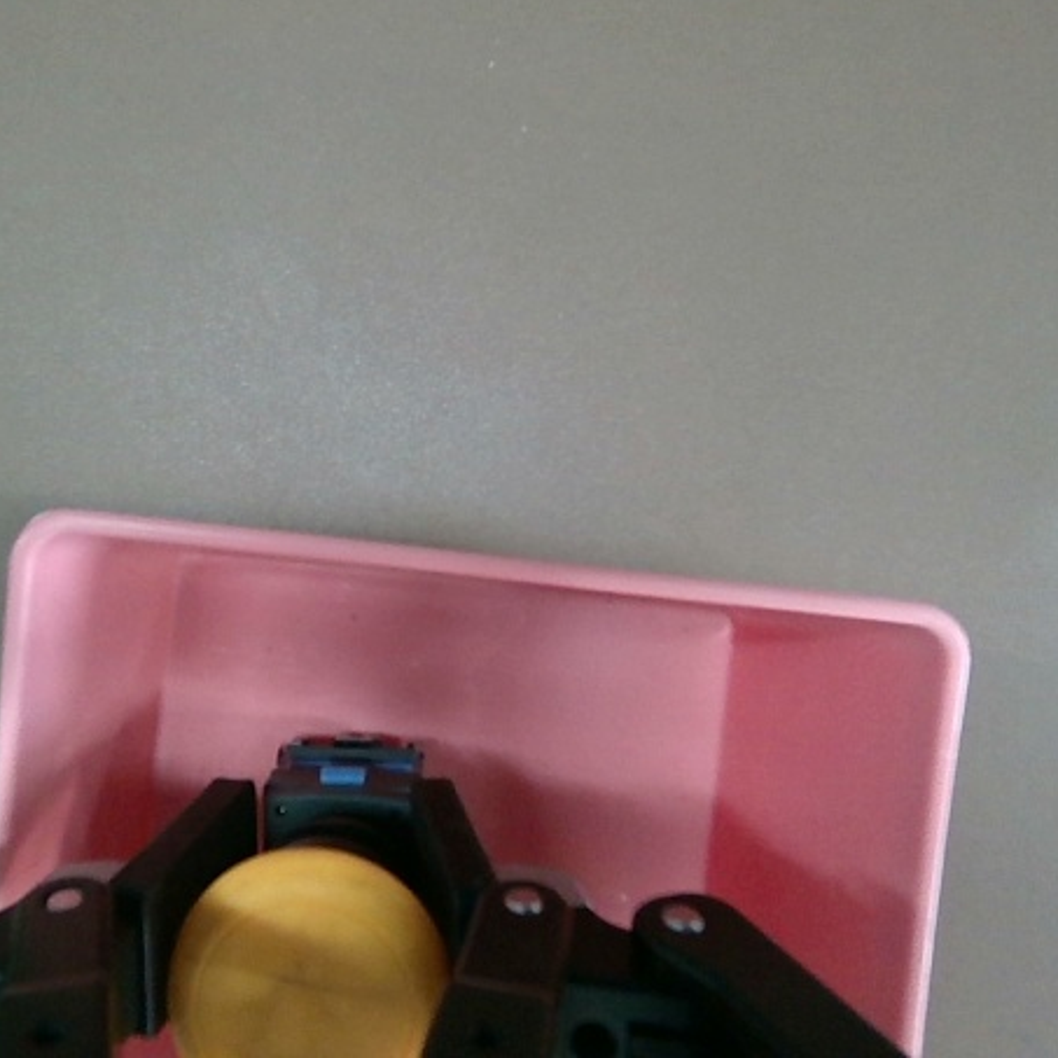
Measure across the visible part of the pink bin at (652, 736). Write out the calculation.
True size: about 14.2 cm
Opposite edges: (0, 714), (945, 832)
Apparent size = sqrt((945 - 0)^2 + (832 - 714)^2) = 952 px
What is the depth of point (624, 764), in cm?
20.4
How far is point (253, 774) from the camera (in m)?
0.20
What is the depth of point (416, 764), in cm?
17.2
